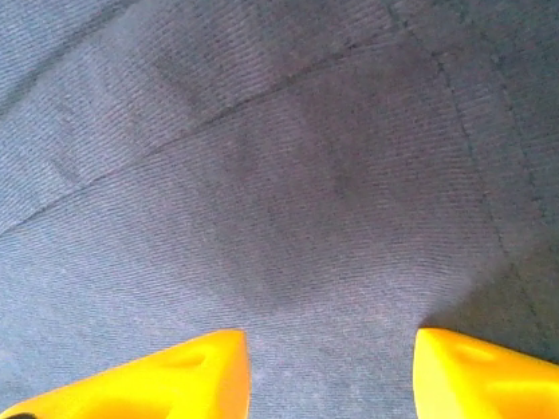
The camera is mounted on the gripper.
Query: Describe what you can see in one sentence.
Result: Two bright yellow-orange gripper fingers reach in from the bottom of the view, over a grey-blue ribbed fabric surface with seam-like lines across it.
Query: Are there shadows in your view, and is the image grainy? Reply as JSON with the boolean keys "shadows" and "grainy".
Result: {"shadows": true, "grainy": true}
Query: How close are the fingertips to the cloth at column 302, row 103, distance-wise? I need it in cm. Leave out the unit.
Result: 4.5
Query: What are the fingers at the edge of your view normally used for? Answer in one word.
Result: Gripping
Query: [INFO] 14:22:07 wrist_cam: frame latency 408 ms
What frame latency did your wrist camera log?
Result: 408 ms
